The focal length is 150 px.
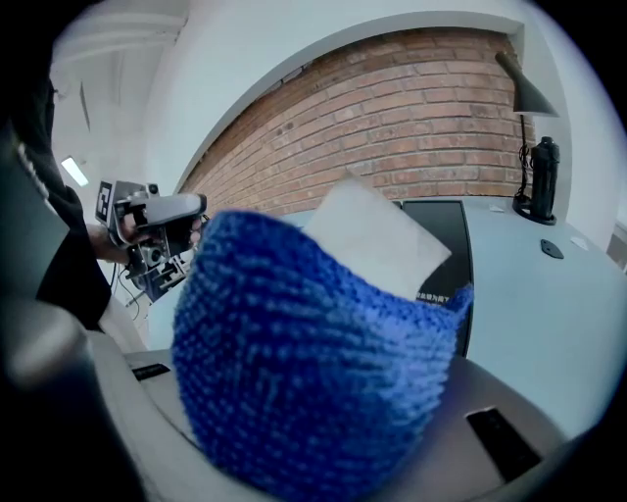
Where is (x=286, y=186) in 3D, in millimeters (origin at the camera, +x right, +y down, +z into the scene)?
(-154, -359, 797)

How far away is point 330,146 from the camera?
22.62 inches

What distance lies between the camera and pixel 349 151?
551mm

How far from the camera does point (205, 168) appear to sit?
1090mm

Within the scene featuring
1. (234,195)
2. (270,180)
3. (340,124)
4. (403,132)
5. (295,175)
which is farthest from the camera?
(234,195)

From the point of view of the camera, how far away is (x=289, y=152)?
0.679 metres

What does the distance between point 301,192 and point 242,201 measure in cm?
55.8

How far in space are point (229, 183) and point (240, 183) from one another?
0.497 feet

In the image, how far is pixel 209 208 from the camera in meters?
1.389

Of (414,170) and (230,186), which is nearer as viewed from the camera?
(414,170)

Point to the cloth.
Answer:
(304,374)

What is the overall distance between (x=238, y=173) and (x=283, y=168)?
424 millimetres

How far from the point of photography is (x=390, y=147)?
0.467 metres

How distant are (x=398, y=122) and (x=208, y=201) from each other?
1706 mm

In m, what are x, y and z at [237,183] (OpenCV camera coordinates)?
(-0.566, -0.492, 0.980)

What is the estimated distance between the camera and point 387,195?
570 millimetres

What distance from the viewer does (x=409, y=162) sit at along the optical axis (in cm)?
46.0

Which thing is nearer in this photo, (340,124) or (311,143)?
(340,124)

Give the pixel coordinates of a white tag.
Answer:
(377,240)
